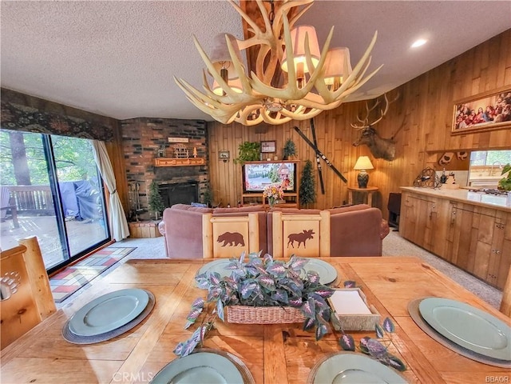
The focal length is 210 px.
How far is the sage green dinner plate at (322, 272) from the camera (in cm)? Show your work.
Opposite edges: (306, 258), (334, 281)
Actual size ≈ 21.2 cm
Size in pixels = √((334 − 306)² + (281 − 258)²) = 36 px
Depth = focal length × actual size / size in pixels = 210 × 21.2 / 36 = 123.7 cm
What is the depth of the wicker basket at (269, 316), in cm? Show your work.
Opposite edges: (224, 314), (304, 316)
Actual size ≈ 31.0 cm
Size in pixels = √((304 − 224)² + (316 − 314)²) = 80 px
Depth = focal length × actual size / size in pixels = 210 × 31.0 / 80 = 81.4 cm
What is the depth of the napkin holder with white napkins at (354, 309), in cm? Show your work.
Opposite edges: (335, 315), (380, 315)
Actual size ≈ 17.7 cm
Size in pixels = 380 − 335 = 45 px
Depth = focal length × actual size / size in pixels = 210 × 17.7 / 45 = 82.6 cm
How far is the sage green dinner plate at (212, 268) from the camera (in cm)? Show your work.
Opposite edges: (198, 270), (231, 270)
Actual size ≈ 20.9 cm
Size in pixels = 231 − 198 = 33 px
Depth = focal length × actual size / size in pixels = 210 × 20.9 / 33 = 133.0 cm
